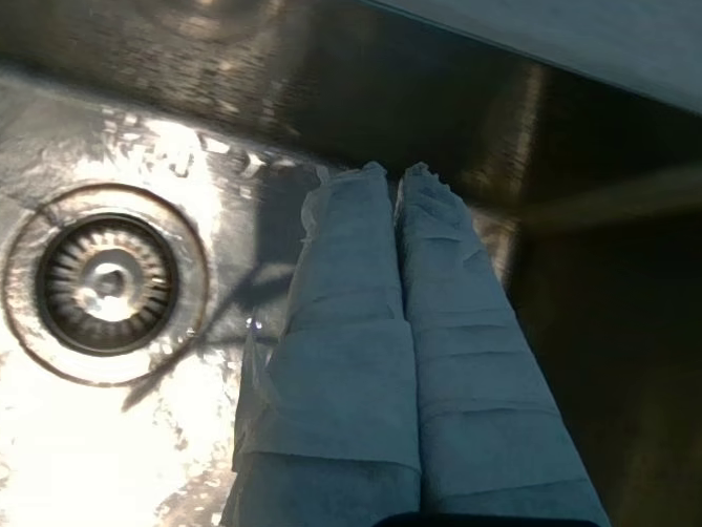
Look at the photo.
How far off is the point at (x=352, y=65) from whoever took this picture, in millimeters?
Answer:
~281 millimeters.
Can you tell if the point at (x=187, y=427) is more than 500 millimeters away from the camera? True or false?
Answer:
False.
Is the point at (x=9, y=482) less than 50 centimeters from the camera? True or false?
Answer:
True.
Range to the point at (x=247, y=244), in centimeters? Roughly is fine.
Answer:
~42 centimeters.
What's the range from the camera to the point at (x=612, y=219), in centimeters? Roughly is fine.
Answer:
~36 centimeters.
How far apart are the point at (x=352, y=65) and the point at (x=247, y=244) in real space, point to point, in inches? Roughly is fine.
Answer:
~7 inches.
